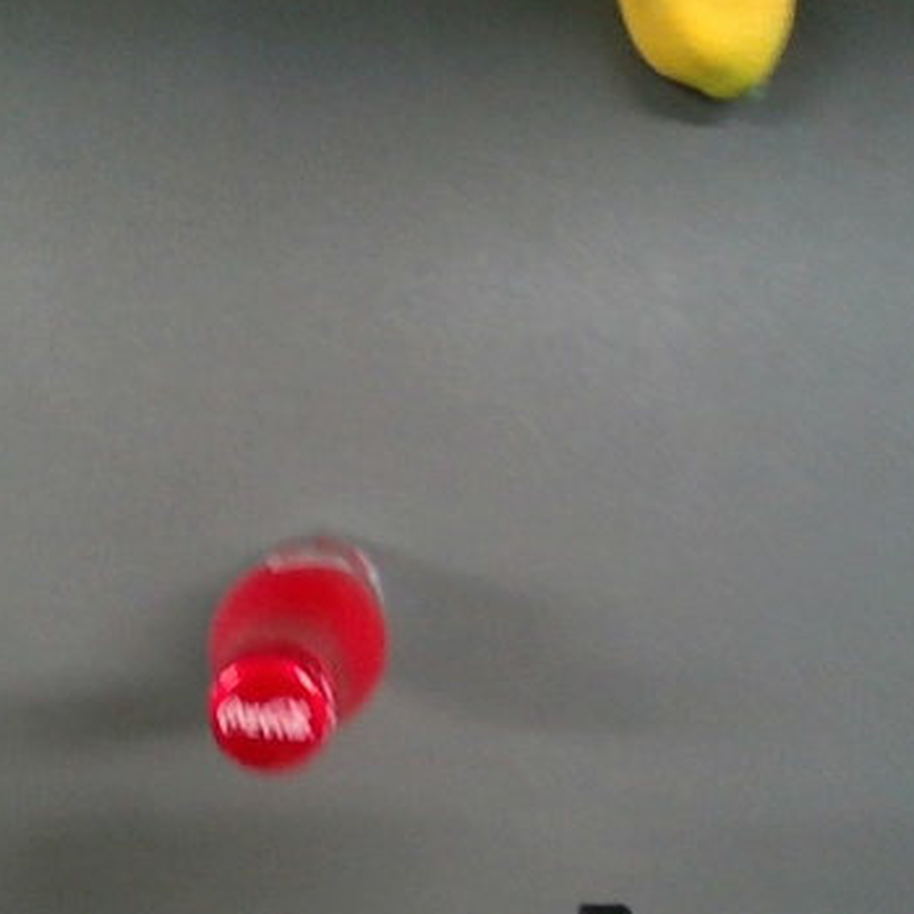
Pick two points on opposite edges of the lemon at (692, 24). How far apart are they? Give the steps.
Actual span ~ 5.3 cm
Edge pixels: (625, 24), (789, 24)
Apparent span = 789 - 625 = 164 px
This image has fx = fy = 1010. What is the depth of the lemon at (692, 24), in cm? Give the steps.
Depth = focal length * actual span / apparent span = 1010 * 5.3 / 164 = 32.6 cm
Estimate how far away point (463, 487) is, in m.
0.386
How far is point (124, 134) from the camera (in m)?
0.376
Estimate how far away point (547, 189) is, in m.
0.374
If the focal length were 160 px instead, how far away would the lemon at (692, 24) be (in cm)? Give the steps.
Depth = focal length * actual span / apparent span = 160 * 5.3 / 164 = 5.2 cm
